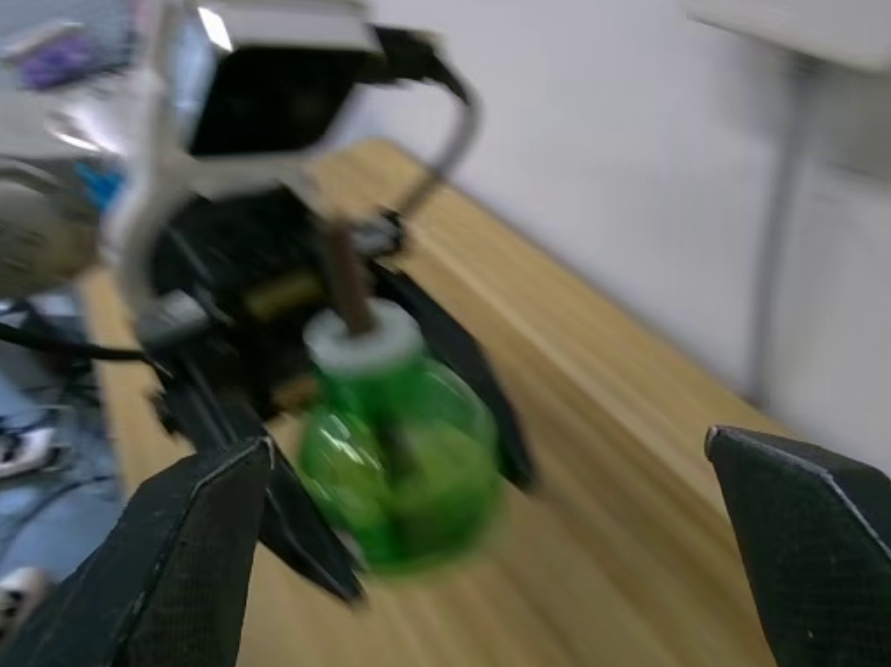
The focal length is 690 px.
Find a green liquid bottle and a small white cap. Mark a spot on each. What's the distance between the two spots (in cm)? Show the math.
Green liquid bottle: at (397, 454), depth ~ 14.2 cm
Small white cap: at (374, 351), depth ~ 13.9 cm
Gap in the image plane ~ 2.2 cm
Depth gap = 14.2 - 13.9 = 0.3 cm
Total distance = sqrt(gap in the image plane**2 + depth gap**2) = sqrt(2.2**2 + 0.3**2) = 2.2 cm
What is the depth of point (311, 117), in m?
0.18
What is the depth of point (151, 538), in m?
0.07
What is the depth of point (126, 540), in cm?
7.1
